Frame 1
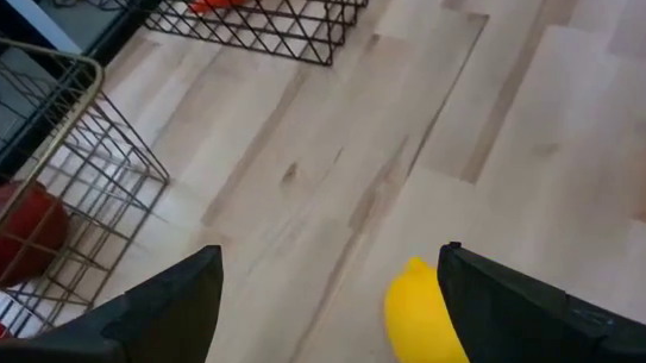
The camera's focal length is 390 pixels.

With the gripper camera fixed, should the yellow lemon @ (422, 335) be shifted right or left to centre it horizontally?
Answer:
left
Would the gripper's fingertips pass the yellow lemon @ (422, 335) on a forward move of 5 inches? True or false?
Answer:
True.
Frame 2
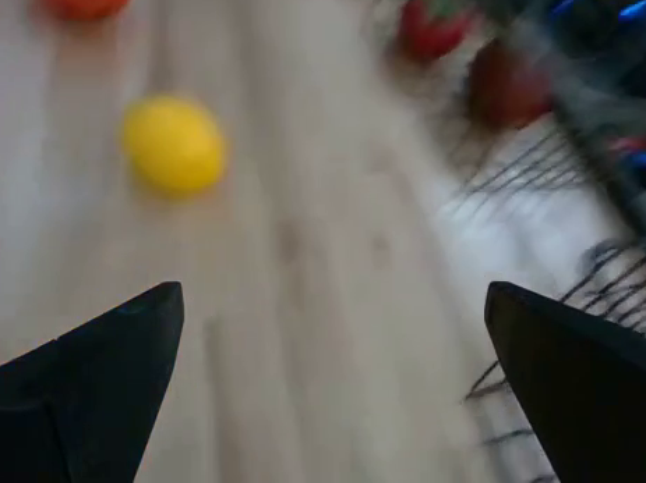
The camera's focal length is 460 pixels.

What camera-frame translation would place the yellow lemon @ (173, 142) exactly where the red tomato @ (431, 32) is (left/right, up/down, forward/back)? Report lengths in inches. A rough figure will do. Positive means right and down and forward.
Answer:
8, -5, 7
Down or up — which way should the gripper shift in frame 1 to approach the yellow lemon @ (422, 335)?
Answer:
down
